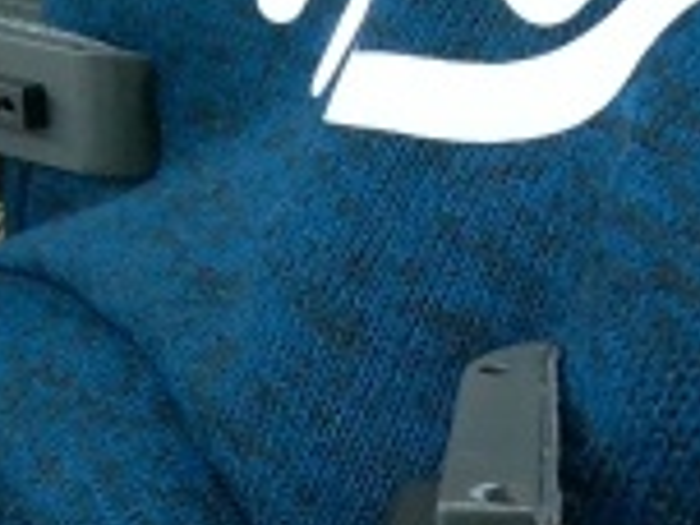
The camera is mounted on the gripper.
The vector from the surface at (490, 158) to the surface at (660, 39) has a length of 0.031 meters.
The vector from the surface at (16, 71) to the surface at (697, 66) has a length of 0.144 meters.
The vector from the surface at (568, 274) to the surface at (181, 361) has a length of 0.084 meters.
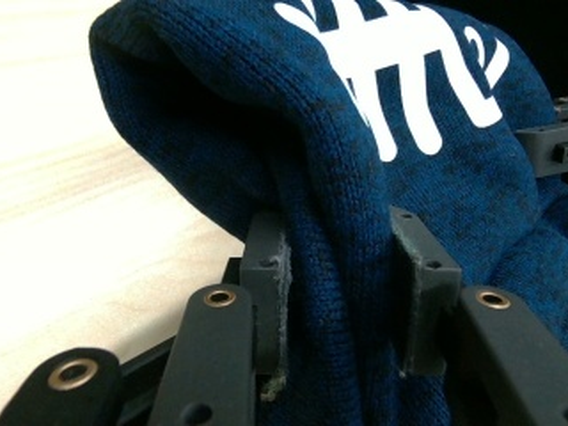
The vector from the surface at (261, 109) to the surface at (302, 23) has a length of 0.025 meters.
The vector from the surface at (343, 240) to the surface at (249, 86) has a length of 0.038 meters.
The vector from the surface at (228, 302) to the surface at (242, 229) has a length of 0.041 meters.
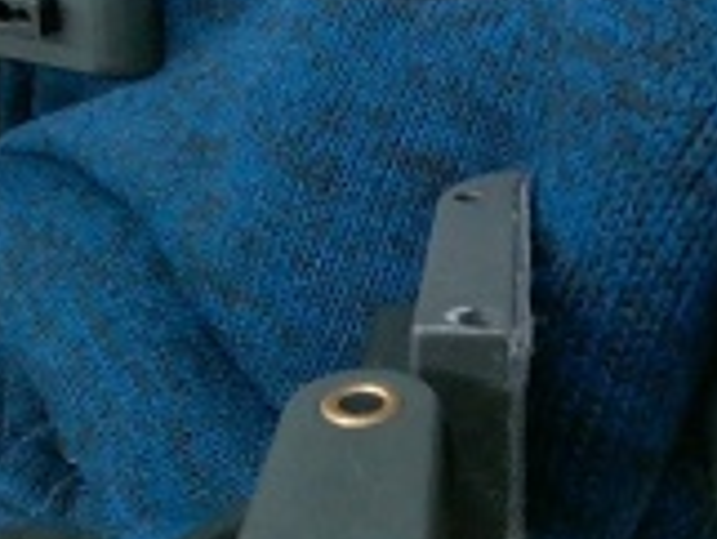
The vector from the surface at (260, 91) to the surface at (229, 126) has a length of 0.010 meters.
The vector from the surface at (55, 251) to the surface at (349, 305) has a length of 0.068 meters.
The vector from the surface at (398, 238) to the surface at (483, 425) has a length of 0.055 meters.
